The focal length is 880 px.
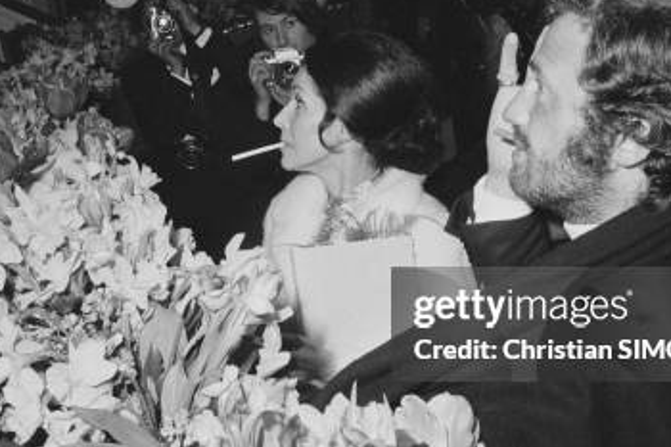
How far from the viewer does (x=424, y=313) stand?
871 mm

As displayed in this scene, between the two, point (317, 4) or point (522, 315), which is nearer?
point (522, 315)

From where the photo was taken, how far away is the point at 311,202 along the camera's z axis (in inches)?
54.7

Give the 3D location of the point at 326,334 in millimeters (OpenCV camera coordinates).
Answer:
(-11, 135, 1077)

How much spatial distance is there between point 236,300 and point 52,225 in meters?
0.22

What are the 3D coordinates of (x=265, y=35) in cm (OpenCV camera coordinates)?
(-17, -46, 215)

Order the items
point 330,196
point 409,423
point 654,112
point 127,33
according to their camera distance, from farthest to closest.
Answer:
point 127,33
point 330,196
point 654,112
point 409,423

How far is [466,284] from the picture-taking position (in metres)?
1.14

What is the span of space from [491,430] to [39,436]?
16.3 inches

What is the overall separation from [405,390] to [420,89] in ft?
2.23

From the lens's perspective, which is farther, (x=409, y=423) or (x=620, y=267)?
(x=620, y=267)

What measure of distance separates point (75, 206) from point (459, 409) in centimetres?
49

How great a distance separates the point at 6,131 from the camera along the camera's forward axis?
1.68 m

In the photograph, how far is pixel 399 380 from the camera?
836mm

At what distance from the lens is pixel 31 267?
83 cm

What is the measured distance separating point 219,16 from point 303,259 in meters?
1.59

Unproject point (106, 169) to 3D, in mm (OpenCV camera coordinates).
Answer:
(-285, -67, 1080)

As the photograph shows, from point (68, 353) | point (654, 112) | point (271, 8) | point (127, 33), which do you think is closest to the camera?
point (68, 353)

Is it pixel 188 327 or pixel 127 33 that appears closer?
pixel 188 327

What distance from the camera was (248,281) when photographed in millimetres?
762

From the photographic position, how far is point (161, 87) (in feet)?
8.10

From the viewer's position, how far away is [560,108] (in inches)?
37.5

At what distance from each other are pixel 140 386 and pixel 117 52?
2010 mm
